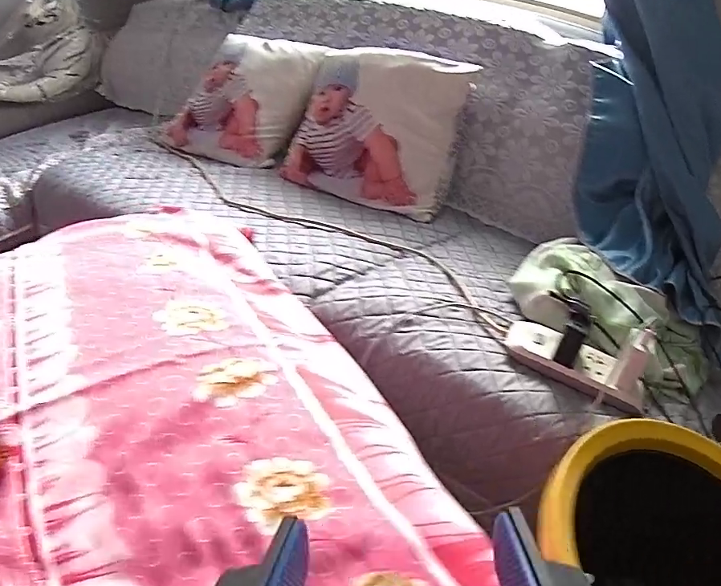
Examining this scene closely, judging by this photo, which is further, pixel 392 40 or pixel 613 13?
pixel 392 40

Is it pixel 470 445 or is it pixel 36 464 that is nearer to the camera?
pixel 36 464

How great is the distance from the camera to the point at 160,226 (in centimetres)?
48.3

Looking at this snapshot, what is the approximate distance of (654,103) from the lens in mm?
783

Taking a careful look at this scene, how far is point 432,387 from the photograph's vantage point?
0.58m

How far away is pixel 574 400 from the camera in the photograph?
554 mm

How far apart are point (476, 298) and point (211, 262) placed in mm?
422

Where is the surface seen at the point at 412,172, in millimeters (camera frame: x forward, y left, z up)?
(1015, -103, 255)

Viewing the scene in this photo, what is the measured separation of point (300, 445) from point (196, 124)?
1.17 m

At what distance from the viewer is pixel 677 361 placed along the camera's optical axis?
0.63 metres

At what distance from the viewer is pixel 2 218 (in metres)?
1.07

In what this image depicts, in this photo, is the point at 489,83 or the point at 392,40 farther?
the point at 392,40

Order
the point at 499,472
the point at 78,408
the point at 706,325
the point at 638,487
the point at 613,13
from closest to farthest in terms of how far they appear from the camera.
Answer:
the point at 78,408 → the point at 638,487 → the point at 499,472 → the point at 706,325 → the point at 613,13

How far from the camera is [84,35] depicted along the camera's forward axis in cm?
168.3

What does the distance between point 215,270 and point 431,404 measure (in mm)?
299

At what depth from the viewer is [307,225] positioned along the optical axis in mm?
880

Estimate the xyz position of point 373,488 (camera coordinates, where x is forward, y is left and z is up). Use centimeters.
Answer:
(25.5, -0.7, -10.6)

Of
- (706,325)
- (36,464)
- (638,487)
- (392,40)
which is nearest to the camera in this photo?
(36,464)

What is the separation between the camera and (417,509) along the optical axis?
0.820ft

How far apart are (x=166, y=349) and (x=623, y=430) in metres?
0.37

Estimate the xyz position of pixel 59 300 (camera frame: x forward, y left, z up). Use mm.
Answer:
(363, 253, 7)

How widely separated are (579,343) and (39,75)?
212.4 centimetres

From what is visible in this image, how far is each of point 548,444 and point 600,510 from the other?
15.6 cm
